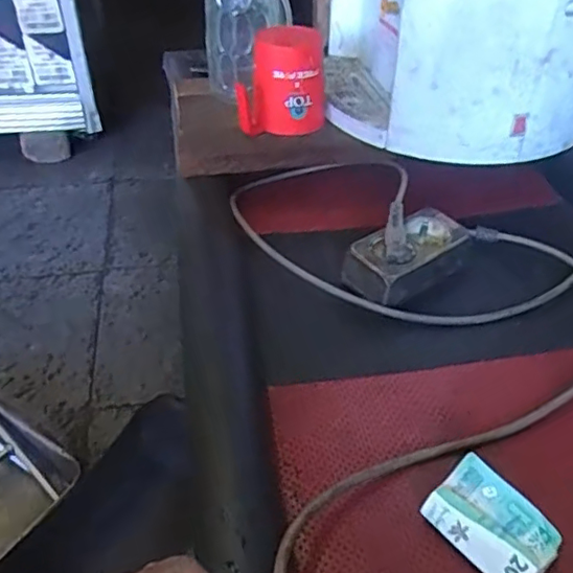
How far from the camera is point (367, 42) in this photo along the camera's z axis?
25.36 inches

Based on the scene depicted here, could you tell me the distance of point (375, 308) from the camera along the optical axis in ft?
1.538

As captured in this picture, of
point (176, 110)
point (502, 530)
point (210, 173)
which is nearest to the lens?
point (502, 530)

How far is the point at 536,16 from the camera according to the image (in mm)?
447

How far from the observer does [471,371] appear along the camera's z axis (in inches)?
17.38

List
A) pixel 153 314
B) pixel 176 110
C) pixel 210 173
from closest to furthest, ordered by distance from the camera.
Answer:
1. pixel 210 173
2. pixel 176 110
3. pixel 153 314

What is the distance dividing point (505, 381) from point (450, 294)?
9.2 cm

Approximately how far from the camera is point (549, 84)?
0.487 metres

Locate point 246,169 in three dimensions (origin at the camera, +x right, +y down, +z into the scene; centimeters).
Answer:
(-3.8, -11.0, 55.8)

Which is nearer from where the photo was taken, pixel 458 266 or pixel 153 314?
pixel 458 266

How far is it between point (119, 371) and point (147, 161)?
0.588m

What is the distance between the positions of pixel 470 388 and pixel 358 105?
0.968 feet

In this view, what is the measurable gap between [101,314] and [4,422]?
243 millimetres

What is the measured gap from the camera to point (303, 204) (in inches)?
22.74

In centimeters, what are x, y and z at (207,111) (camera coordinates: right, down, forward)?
(-8.2, -18.3, 61.9)

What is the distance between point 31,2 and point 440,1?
3.108 ft

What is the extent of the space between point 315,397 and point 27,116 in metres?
1.109

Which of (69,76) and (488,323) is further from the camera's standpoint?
(69,76)

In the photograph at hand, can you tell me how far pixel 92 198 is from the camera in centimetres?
120.9

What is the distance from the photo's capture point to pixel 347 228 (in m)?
0.570

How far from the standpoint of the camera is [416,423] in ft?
1.322

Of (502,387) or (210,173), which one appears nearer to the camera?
(502,387)

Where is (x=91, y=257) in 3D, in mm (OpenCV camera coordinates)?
(-341, -52, 1064)
